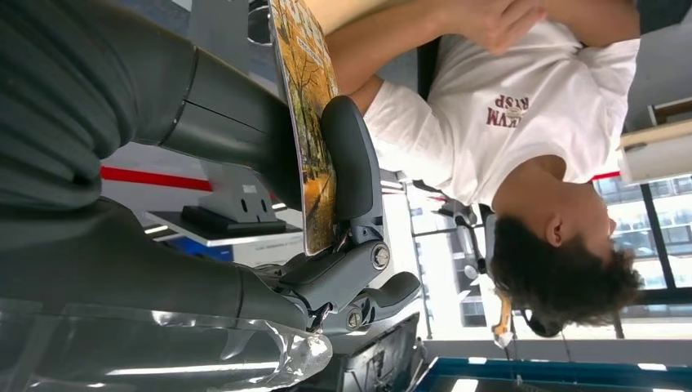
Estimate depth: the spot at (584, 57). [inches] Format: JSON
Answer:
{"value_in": 31.5}
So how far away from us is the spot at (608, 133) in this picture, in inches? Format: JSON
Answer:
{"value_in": 32.7}
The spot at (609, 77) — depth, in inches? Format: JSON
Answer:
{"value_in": 31.3}
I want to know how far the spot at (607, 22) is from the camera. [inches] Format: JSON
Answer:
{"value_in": 29.1}
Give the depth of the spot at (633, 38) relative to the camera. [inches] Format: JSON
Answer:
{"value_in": 30.0}
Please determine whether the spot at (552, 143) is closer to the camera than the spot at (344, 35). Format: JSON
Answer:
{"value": false}
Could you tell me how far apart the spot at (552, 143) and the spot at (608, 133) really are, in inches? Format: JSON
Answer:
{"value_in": 6.0}
